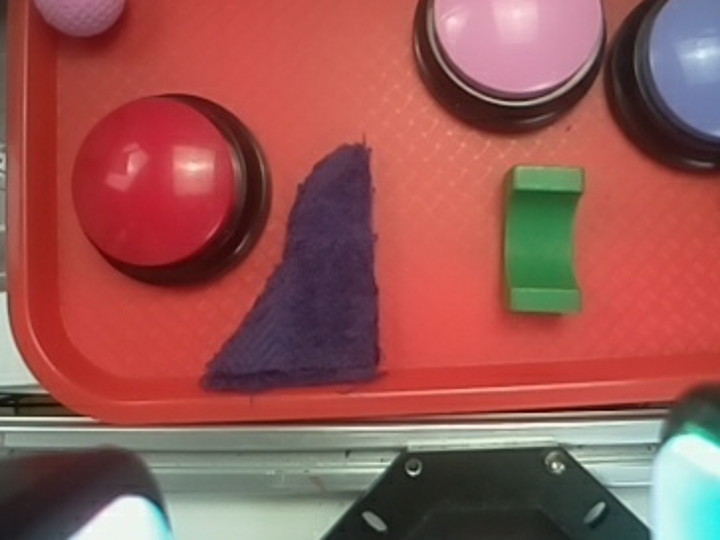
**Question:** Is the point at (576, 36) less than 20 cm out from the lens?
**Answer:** No.

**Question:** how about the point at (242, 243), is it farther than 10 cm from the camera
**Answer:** Yes.

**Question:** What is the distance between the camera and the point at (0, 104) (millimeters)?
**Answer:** 319 mm or so.

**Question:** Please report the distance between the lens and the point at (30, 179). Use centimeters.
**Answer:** 30.3 cm.

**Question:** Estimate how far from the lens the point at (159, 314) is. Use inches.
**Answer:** 12.0 in.

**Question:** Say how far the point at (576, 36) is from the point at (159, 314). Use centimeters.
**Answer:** They're about 21.9 cm apart.

